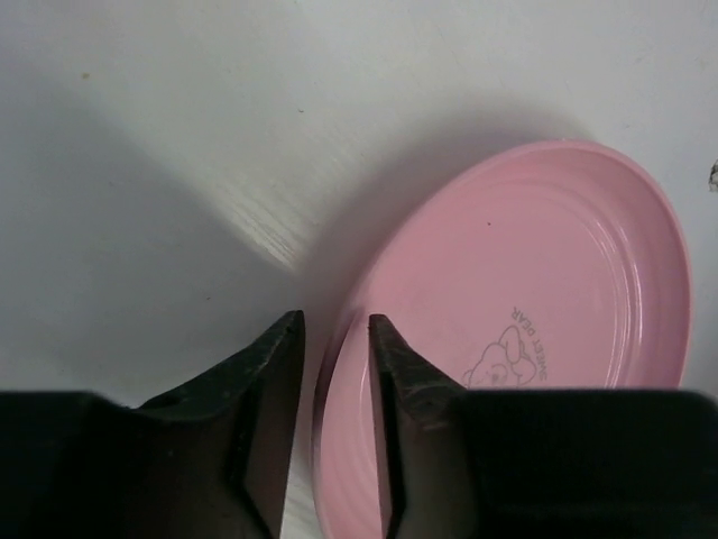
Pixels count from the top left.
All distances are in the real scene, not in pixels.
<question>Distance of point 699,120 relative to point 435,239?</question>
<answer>17.9 centimeters</answer>
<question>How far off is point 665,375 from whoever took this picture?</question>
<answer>22.3 centimeters</answer>
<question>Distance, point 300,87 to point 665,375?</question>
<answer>22.6 centimeters</answer>
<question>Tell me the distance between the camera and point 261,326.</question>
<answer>14.7 centimeters</answer>
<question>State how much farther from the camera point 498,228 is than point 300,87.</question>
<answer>3.9 centimeters</answer>
